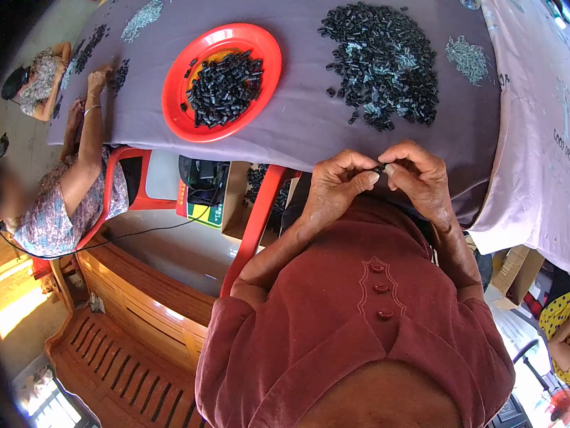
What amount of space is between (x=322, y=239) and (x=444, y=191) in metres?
0.171

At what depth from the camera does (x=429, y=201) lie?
217 mm

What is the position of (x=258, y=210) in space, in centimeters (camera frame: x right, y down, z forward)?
(-5.1, -0.7, 42.2)

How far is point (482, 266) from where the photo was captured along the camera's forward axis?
582 millimetres

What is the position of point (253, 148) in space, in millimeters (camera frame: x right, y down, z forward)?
(-57, -115, 377)

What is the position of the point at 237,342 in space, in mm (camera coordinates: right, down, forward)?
(-48, 121, 181)

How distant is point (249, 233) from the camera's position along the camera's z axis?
1.411 ft

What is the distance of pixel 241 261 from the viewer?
0.429 m

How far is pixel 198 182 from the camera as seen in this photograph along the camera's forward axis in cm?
86.8

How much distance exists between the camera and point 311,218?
26.6 centimetres

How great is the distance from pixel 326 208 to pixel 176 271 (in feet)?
3.847

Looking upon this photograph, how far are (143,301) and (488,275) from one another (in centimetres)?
152.6

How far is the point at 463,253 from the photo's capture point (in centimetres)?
24.5

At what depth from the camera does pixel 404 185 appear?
0.742 ft

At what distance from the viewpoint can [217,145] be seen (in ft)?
1.277

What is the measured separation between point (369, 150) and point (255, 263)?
264 millimetres

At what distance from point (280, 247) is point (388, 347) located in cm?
20.6

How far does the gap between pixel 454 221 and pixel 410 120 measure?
0.619ft
